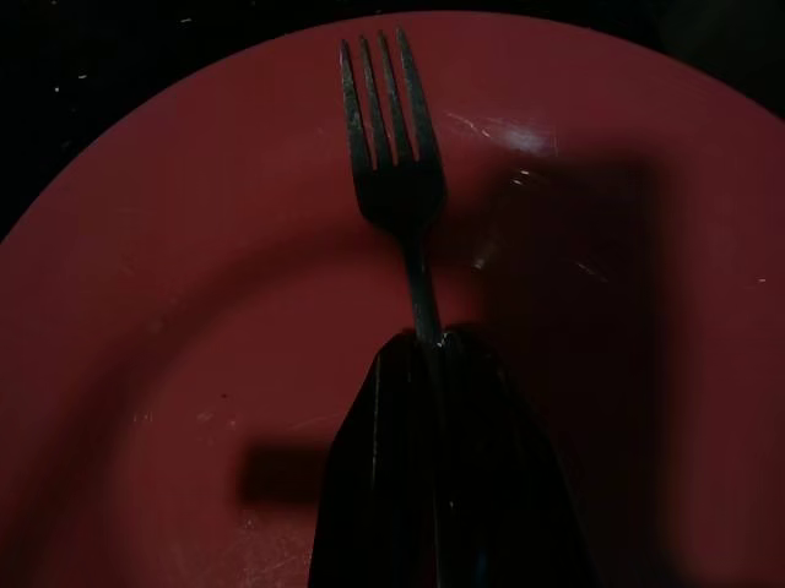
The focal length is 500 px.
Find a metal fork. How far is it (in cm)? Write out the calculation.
Pixel: (401, 189)
Edge pixels: (358, 200), (444, 182)
Apparent size = √((444 − 358)² + (200 − 182)²) = 88 px
Physical size ≈ 2.2 cm
Depth = focal length × physical size / apparent size = 500 × 2.2 / 88 = 12.5 cm
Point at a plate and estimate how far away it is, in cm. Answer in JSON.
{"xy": [202, 297], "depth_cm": 12.2}
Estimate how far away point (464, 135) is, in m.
0.126
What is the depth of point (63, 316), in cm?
11.3
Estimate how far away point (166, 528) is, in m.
0.104
